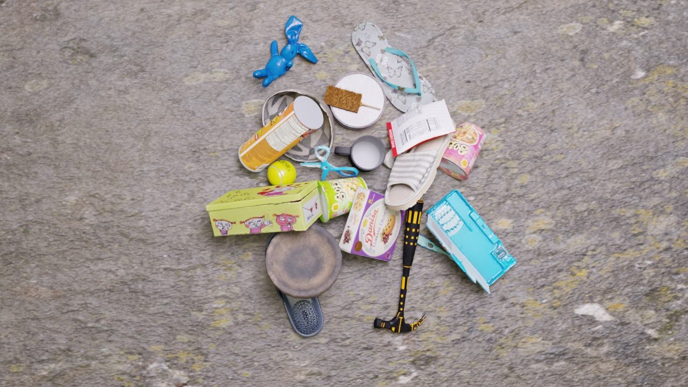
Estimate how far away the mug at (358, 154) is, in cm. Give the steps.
Opposite edges: (334, 152), (385, 152)
True size: about 11.8 cm
Size in pixels = 385 - 334 = 51 px
Focal length: about 490 px
Depth = focal length * true size / size in pixels = 490 * 11.8 / 51 = 113.4 cm
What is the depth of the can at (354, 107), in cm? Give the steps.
Opposite edges: (324, 100), (385, 100)
True size: about 14.1 cm
Size in pixels = 385 - 324 = 61 px
Depth = focal length * true size / size in pixels = 490 * 14.1 / 61 = 113.3 cm
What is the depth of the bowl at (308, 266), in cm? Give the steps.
Opposite edges: (265, 261), (341, 261)
True size: about 16.5 cm
Size in pixels = 341 - 265 = 76 px
Depth = focal length * true size / size in pixels = 490 * 16.5 / 76 = 106.4 cm
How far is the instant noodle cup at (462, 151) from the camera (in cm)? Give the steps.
Opposite edges: (475, 124), (451, 176)
True size: about 13.3 cm
Size in pixels = sqrt((475 - 451)^2 + (176 - 124)^2) = 57 px
Depth = focal length * true size / size in pixels = 490 * 13.3 / 57 = 114.3 cm
